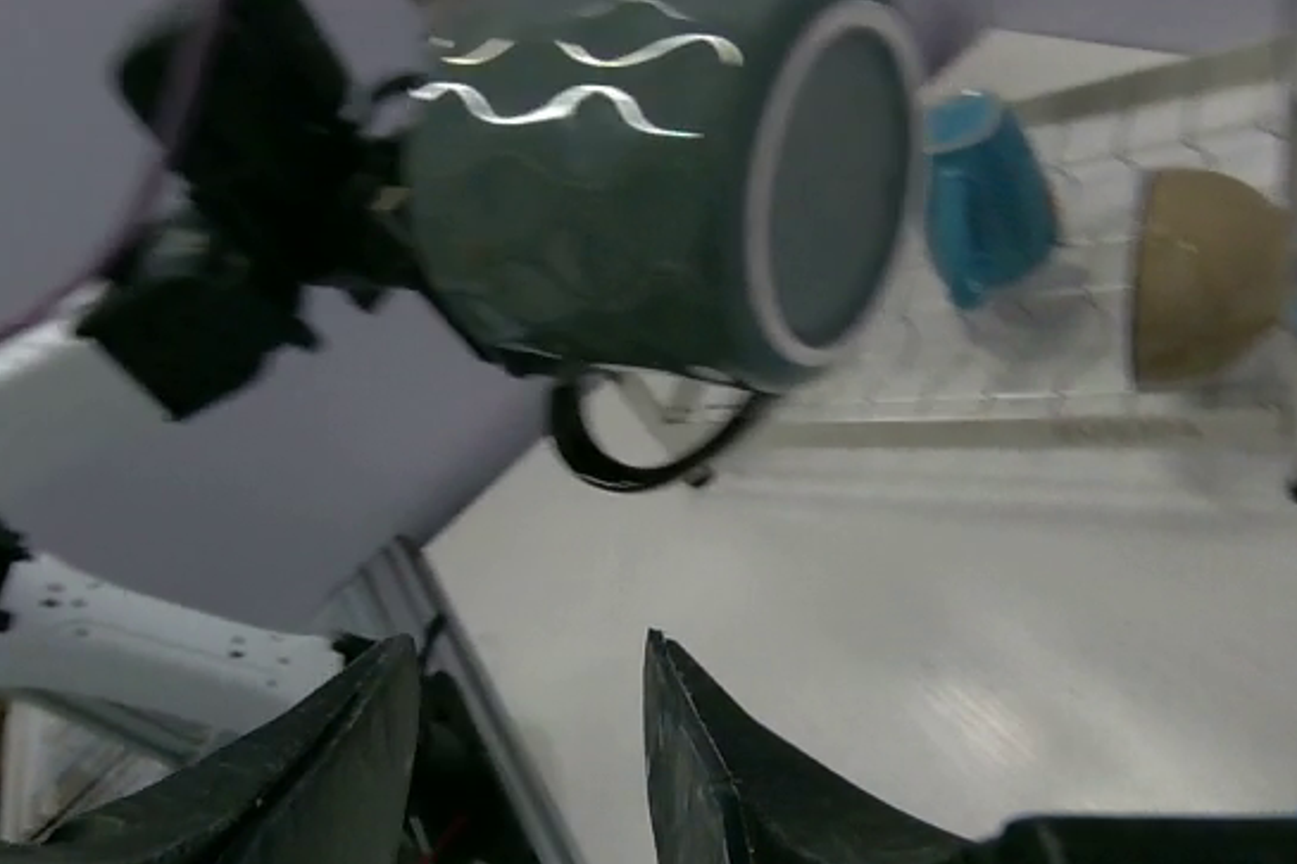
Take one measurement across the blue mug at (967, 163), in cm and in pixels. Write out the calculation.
Real span ≈ 11.9 cm
Edge pixels: (942, 100), (1015, 281)
Apparent span = √((1015 − 942)² + (281 − 100)²) = 195 px
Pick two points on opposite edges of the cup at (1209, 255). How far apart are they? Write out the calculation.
Real span ≈ 9.8 cm
Edge pixels: (1205, 377), (1213, 172)
Apparent span = √((1213 − 1205)² + (377 − 172)²) = 205 px
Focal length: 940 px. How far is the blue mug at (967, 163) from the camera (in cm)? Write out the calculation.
Distance = focal length × real span / apparent span = 940 × 11.9 / 195 = 57.4 cm
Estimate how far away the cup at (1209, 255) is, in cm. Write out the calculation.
Distance = focal length × real span / apparent span = 940 × 9.8 / 205 = 44.9 cm
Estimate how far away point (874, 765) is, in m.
0.526
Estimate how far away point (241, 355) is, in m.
0.373
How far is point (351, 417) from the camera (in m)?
0.830
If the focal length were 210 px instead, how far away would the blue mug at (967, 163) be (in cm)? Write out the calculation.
Distance = focal length × real span / apparent span = 210 × 11.9 / 195 = 12.8 cm
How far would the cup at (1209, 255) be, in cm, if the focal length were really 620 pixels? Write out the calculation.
Distance = focal length × real span / apparent span = 620 × 9.8 / 205 = 29.6 cm
